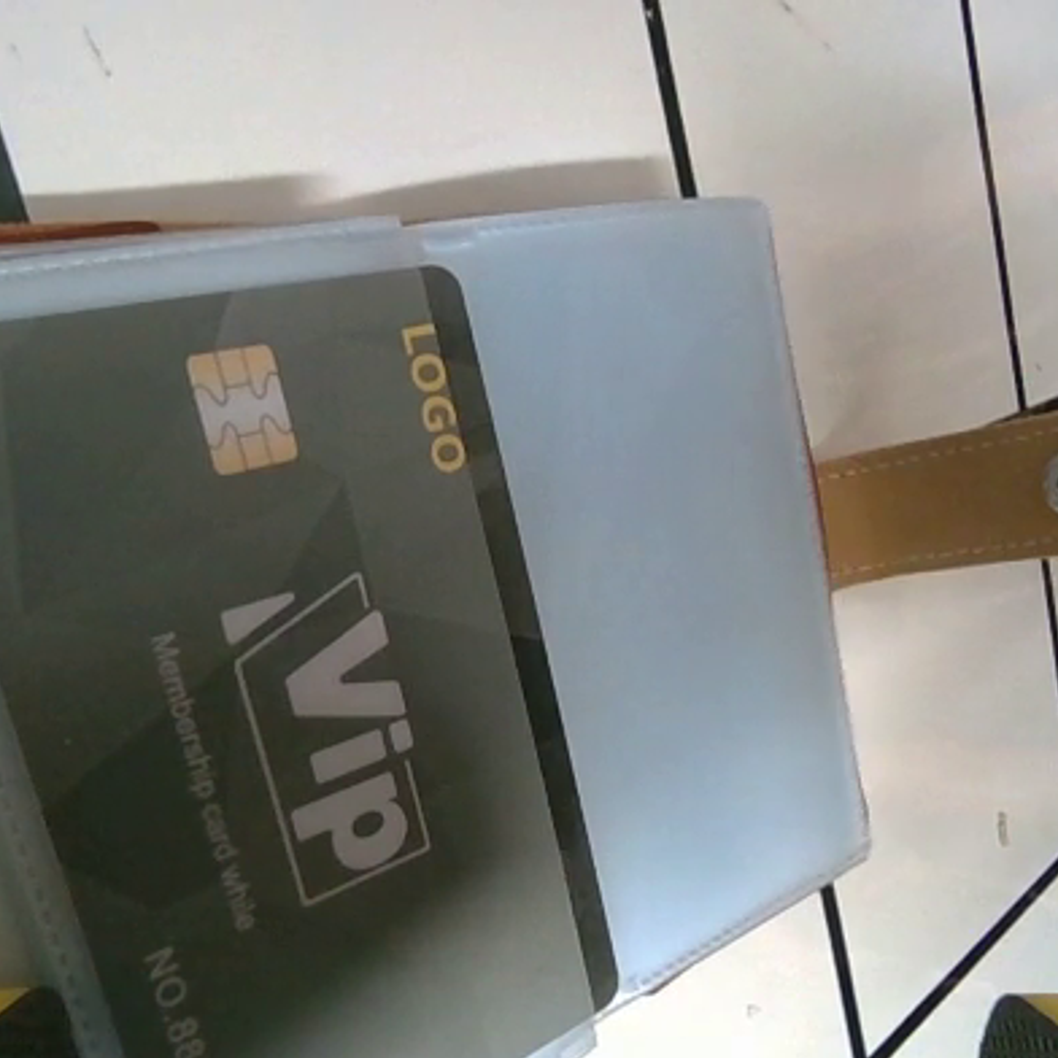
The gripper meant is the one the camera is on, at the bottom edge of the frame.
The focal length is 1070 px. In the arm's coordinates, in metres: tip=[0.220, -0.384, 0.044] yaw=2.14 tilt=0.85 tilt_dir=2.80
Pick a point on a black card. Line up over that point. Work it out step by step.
Black card: at (271, 754)
Where the gripper would land: (407, 998)
Error right in the picture ≈ -0.016 m
Error up in the picture ≈ 0.026 m
Picture right, in the arm's axes = (cos(yaw), sin(yaw)) = (cos(2.14), sin(2.14)) = (-0.539, 0.842)
Picture up, in the arm's axes = (-sin(yaw), cos(yaw)) = (-0.842, -0.539)
Move = error right × picture right + error up × picture up = -0.016 × (-0.539, 0.842) + 0.026 × (-0.842, -0.539) = (-0.013, -0.027) m
New position = tip + move = (0.220, -0.384) + (-0.013, -0.027) = (0.207, -0.411) m
Distance to move = √((-0.013)² + (-0.027)²) = 0.030 m
Lined up before moving (within 0.02 m)? 0.030 ≥ 0.02, so no
